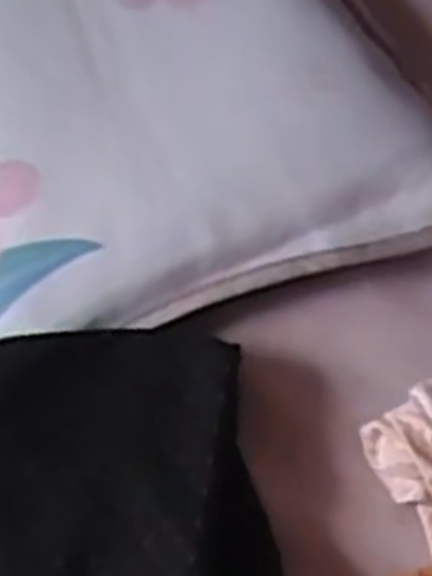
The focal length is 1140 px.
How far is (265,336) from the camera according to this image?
0.523 metres

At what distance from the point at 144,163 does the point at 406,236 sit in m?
0.126

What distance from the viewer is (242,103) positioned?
54.5 centimetres

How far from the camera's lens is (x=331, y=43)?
560 millimetres

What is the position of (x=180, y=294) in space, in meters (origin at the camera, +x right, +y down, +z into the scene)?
(-0.016, 0.003, 0.520)

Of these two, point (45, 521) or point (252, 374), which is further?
point (252, 374)

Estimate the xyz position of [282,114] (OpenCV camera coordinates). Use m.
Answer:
(0.032, -0.082, 0.542)

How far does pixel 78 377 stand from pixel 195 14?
0.644 ft

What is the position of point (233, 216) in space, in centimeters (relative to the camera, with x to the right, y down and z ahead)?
(0.8, -3.2, 52.1)

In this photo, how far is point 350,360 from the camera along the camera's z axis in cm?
52.2

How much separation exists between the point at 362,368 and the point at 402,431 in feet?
0.170

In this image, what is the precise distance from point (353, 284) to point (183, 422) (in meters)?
0.109

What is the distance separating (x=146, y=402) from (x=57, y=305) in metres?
0.064

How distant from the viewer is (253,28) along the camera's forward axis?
565 mm

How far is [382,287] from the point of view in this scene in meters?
0.530

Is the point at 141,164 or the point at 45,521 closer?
the point at 45,521

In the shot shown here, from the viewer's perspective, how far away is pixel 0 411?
0.488m

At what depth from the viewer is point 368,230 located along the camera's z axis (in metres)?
0.522

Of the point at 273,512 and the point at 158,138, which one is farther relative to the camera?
the point at 158,138

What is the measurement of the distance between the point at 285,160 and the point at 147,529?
185mm

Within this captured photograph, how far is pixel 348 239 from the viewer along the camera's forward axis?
0.522m
